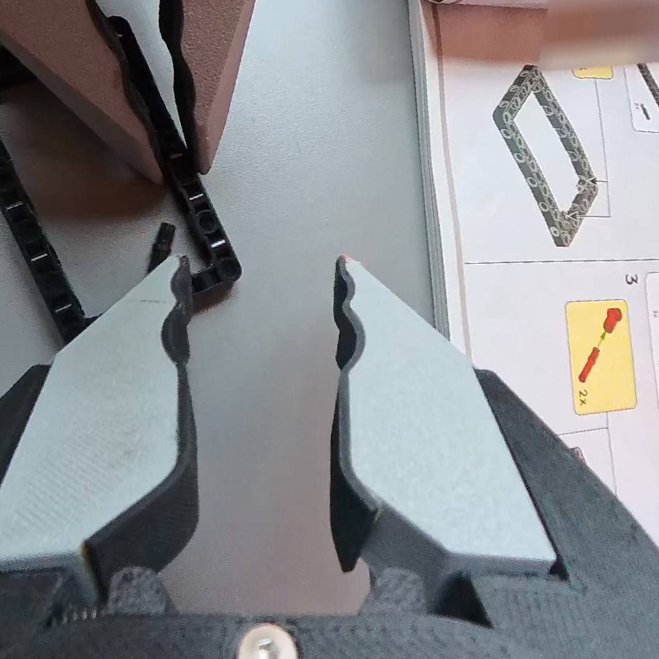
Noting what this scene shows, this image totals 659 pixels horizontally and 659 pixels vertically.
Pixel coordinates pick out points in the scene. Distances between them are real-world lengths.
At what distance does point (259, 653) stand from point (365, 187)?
15.4 centimetres

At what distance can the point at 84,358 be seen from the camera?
0.294 feet

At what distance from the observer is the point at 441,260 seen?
7.32 inches

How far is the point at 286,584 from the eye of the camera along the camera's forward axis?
0.530ft

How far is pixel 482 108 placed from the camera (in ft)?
0.642

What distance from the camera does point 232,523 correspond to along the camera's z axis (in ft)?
0.511

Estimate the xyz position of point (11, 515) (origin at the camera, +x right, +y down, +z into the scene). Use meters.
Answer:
(-0.043, 0.025, 0.063)

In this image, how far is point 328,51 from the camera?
0.177 meters

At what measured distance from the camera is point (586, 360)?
207mm

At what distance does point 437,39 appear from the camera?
188 millimetres

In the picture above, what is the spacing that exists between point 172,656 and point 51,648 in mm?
12

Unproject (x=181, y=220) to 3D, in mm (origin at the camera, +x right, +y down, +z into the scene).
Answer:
(-48, -35, 155)

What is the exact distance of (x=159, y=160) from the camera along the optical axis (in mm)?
139

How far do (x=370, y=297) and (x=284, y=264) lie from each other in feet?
0.191

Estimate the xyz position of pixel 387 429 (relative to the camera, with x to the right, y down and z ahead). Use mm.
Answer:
(8, 16, 83)
